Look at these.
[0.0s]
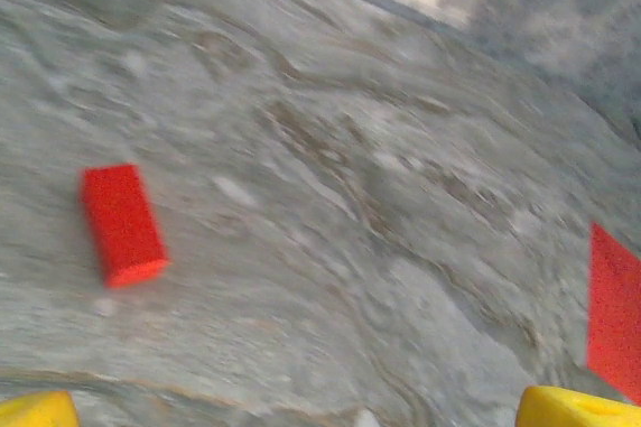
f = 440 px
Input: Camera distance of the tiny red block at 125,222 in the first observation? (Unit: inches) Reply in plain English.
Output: The tiny red block at 125,222 in the first observation sits 9.1 inches from the camera.
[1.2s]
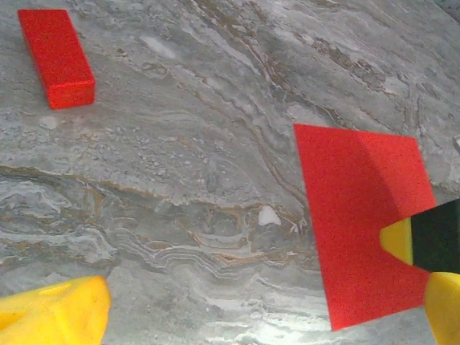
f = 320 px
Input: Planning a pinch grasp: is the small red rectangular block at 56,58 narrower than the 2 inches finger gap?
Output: yep
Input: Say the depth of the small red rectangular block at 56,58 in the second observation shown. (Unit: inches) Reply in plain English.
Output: The distance between the lens and the small red rectangular block at 56,58 in the second observation shown is 8.1 inches.
